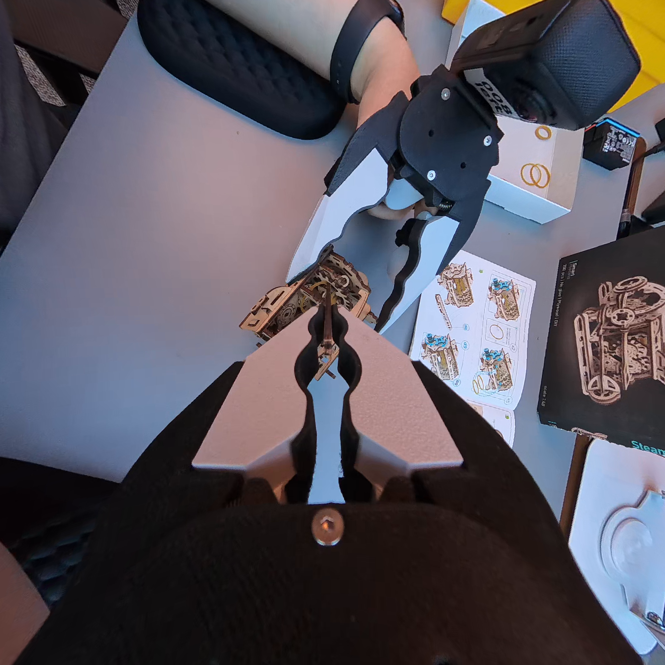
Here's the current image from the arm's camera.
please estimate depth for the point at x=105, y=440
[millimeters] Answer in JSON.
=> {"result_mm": 218}
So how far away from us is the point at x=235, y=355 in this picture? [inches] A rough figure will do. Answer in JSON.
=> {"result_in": 10}
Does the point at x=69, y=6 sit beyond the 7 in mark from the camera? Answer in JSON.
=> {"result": true}
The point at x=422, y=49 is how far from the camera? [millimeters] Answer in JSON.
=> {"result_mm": 312}
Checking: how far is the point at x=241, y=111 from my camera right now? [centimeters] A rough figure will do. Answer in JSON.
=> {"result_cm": 26}
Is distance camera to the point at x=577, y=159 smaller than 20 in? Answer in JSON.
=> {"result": true}
